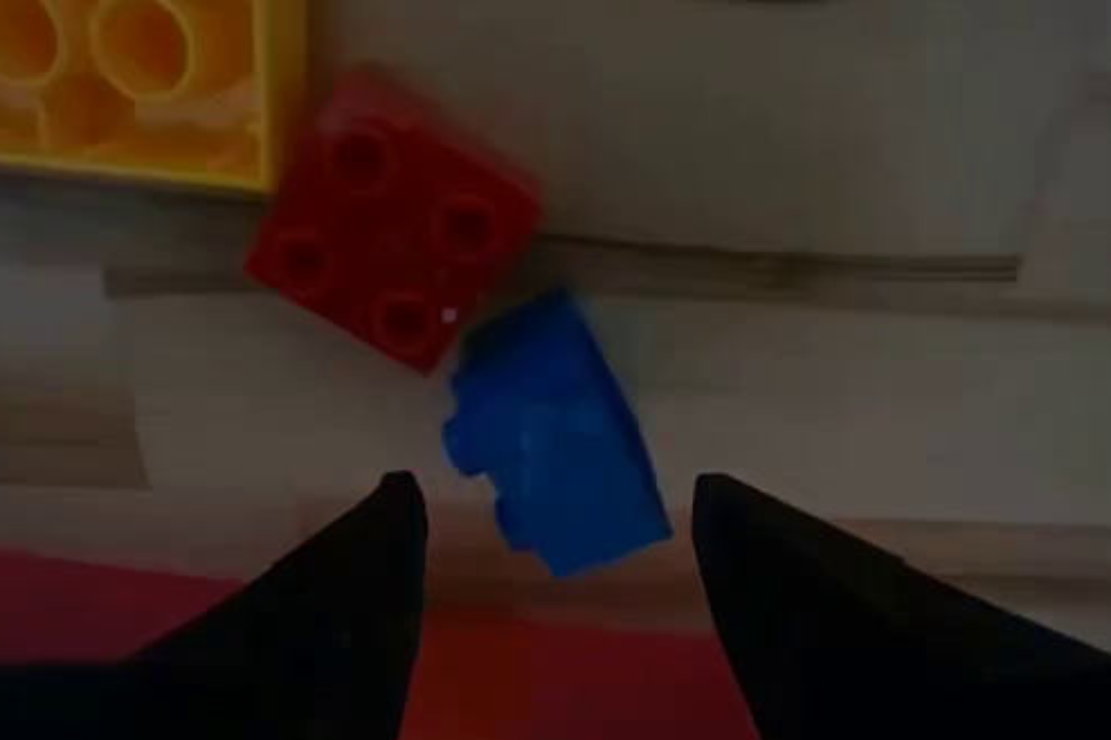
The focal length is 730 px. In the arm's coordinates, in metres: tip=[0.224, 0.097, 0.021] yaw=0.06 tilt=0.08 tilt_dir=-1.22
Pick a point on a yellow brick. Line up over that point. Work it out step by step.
Yellow brick: at (32, 66)
Where the gripper would land: (567, 502)
Offset right in the image ≈ -0.067 m
Offset up in the image ≈ 0.061 m
Image right, in the arm's axes = (cos(yaw), sin(yaw)) = (cos(0.06), sin(0.06)) = (0.998, 0.060)
Image up, in the arm's axes = (-sin(yaw), cos(yaw)) = (-0.060, 0.998)
Move = offset right × image right + offset up × image up = -0.067 × (0.998, 0.060) + 0.061 × (-0.060, 0.998) = (-0.071, 0.057) m
New position = tip + move = (0.224, 0.097) + (-0.071, 0.057) = (0.153, 0.154) m
Length of the move = √((-0.071)² + 0.057²) = 0.091 m
Lined up before moving (within 0.02 m)? 0.091 ≥ 0.02, so no
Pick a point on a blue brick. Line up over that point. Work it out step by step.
Blue brick: at (549, 441)
Where the gripper would land: (567, 502)
Offset right in the image ≈ -0.003 m
Offset up in the image ≈ 0.013 m
Image right, in the arm's axes = (cos(yaw), sin(yaw)) = (cos(0.06), sin(0.06)) = (0.998, 0.060)
Image up, in the arm's axes = (-sin(yaw), cos(yaw)) = (-0.060, 0.998)
Move = offset right × image right + offset up × image up = -0.003 × (0.998, 0.060) + 0.013 × (-0.060, 0.998) = (-0.004, 0.013) m
New position = tip + move = (0.224, 0.097) + (-0.004, 0.013) = (0.220, 0.110) m
Length of the move = √((-0.004)² + 0.013²) = 0.014 m
Lined up before moving (within 0.02 m)? 0.014 < 0.02, so yes
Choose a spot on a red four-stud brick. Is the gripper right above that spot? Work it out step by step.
Red four-stud brick: at (394, 219)
Where the gripper would land: (567, 502)
Offset right in the image ≈ -0.024 m
Offset up in the image ≈ 0.041 m
Image right, in the arm's axes = (cos(yaw), sin(yaw)) = (cos(0.06), sin(0.06)) = (0.998, 0.060)
Image up, in the arm's axes = (-sin(yaw), cos(yaw)) = (-0.060, 0.998)
Move = offset right × image right + offset up × image up = -0.024 × (0.998, 0.060) + 0.041 × (-0.060, 0.998) = (-0.026, 0.039) m
New position = tip + move = (0.224, 0.097) + (-0.026, 0.039) = (0.198, 0.136) m
Length of the move = √((-0.026)² + 0.039²) = 0.047 m
Lined up (within 0.02 m)? 0.047 ≥ 0.02, so no
